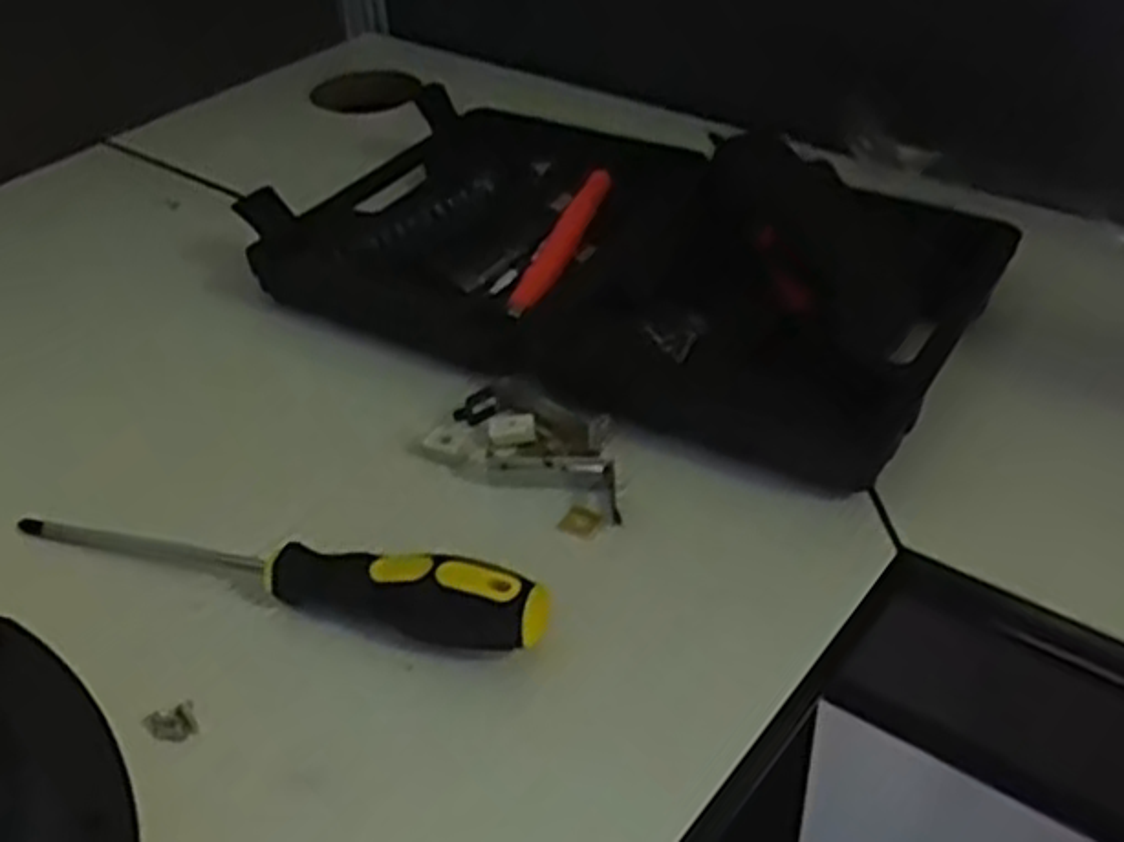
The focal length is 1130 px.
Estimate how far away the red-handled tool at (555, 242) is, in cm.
58.1
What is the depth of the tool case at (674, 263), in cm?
56.8
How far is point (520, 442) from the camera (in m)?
0.466
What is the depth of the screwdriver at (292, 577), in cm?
41.8
